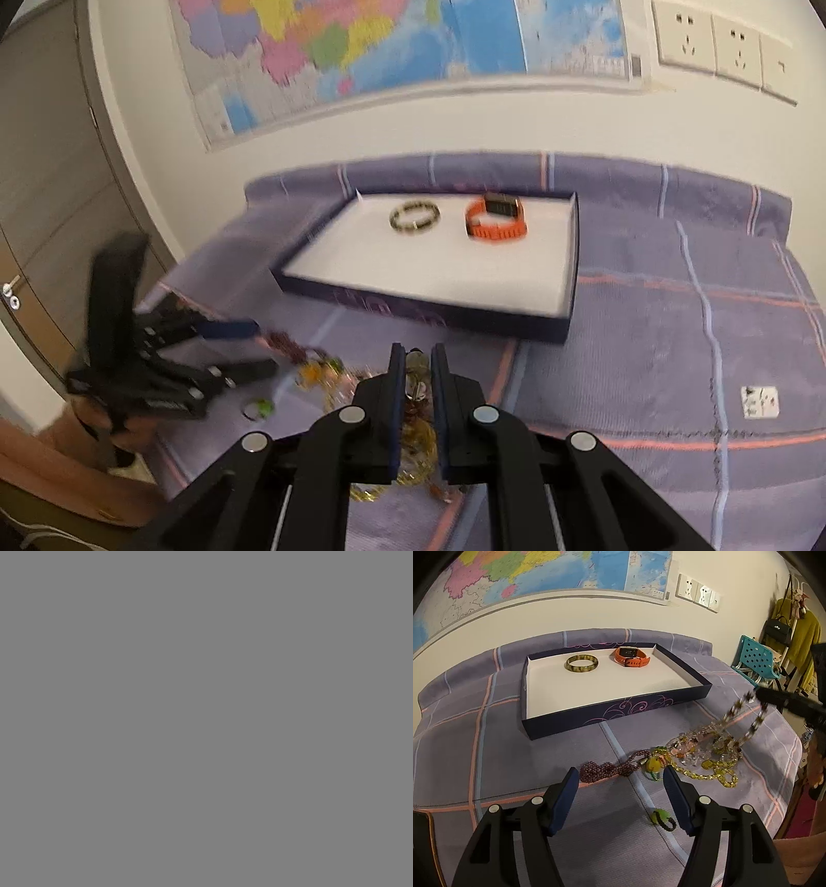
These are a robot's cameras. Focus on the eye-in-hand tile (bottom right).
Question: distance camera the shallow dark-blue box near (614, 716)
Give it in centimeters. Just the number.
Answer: 19.6

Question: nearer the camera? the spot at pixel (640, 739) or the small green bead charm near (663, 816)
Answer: small green bead charm near (663, 816)

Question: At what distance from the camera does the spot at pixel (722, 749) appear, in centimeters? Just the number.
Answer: 18.4

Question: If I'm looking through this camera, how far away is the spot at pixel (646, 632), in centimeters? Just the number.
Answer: 39.7

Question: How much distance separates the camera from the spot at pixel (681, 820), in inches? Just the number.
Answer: 2.9

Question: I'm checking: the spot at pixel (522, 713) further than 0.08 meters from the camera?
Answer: Yes

